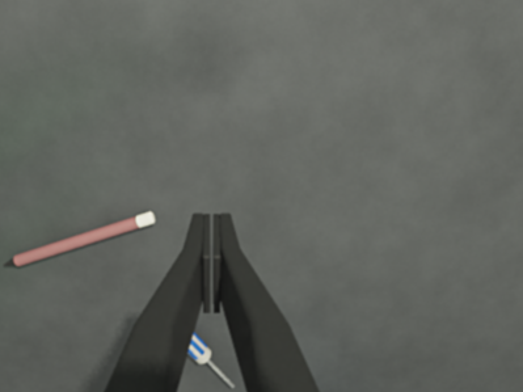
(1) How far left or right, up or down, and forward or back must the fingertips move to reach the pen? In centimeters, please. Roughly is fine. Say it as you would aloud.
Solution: left ten centimetres, down ten centimetres, forward eighteen centimetres
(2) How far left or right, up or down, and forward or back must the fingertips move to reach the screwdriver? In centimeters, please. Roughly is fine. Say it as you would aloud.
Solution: left one centimetre, down twenty-one centimetres, forward seventeen centimetres
